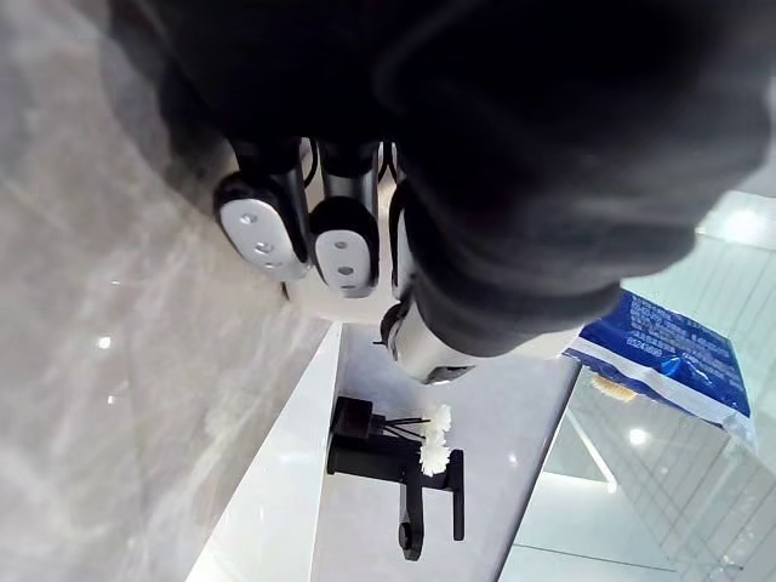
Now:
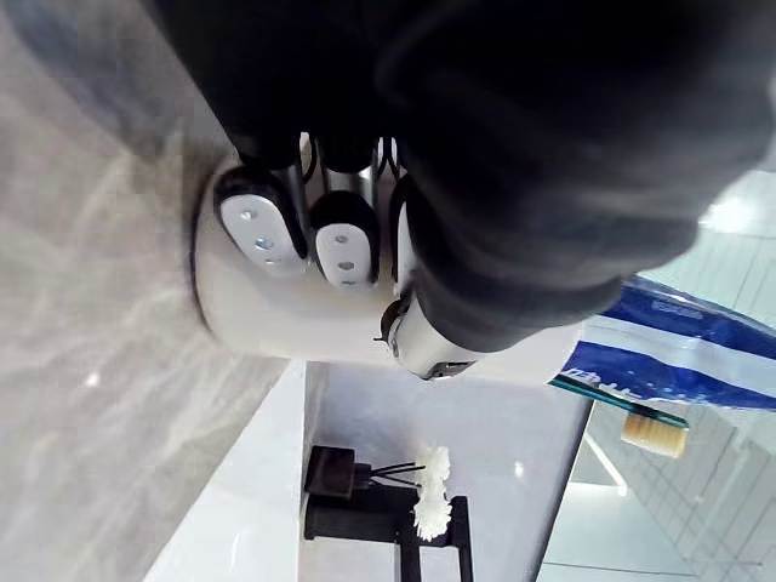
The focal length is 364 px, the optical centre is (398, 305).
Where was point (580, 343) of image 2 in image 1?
hidden
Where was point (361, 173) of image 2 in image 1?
on the gripper
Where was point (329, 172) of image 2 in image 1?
on the gripper
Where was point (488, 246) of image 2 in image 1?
on the gripper
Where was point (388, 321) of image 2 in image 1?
on the gripper
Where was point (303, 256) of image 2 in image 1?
on the gripper
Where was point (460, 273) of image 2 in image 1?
on the gripper
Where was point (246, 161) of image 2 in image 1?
on the gripper
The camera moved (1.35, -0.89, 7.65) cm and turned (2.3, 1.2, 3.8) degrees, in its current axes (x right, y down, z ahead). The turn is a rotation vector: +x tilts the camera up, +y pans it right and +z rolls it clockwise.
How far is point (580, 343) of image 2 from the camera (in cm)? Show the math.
Same point in image 1: hidden, so can't triangulate
Estimated depth: about 14.2 cm
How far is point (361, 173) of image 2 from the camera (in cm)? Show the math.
Same point in image 1: it moves with the camera, so can't triangulate
Estimated depth: about 9.5 cm
